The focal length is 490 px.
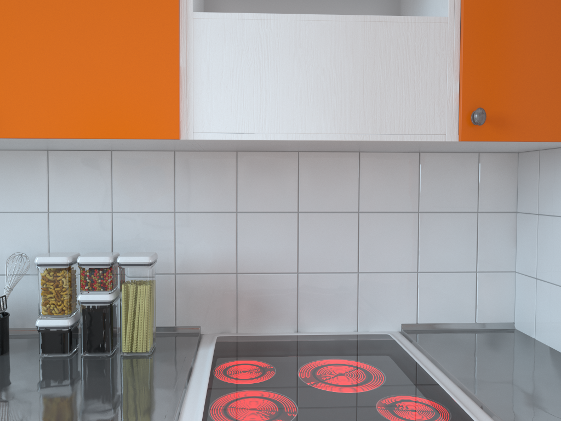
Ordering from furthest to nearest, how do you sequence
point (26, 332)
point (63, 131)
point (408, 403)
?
point (26, 332), point (63, 131), point (408, 403)

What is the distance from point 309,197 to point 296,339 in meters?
0.42

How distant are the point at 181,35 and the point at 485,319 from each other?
48.3 inches

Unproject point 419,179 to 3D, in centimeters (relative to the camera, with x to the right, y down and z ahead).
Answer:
(47, -8, 150)

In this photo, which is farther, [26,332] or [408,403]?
[26,332]

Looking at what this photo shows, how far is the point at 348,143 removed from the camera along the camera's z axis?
1.20m

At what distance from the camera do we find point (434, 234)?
150cm

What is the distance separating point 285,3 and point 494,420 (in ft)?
3.98

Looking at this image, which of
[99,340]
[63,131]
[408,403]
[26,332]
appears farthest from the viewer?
[26,332]

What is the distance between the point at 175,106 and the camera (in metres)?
1.10

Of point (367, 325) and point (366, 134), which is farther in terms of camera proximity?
point (367, 325)

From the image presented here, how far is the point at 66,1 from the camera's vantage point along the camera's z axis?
1078 mm

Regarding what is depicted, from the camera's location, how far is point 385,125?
44.7 inches

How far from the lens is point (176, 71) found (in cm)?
109

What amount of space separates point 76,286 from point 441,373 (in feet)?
3.15

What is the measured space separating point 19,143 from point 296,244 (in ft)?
2.65

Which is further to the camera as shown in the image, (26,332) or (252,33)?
(26,332)

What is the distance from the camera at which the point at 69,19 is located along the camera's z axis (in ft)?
3.54

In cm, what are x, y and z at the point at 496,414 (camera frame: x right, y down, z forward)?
(45, 41, 95)

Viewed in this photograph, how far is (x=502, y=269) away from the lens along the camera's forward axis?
4.98ft

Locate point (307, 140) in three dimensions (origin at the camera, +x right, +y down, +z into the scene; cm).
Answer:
(10, -15, 113)

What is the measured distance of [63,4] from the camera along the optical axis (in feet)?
3.54

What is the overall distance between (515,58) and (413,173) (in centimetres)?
46
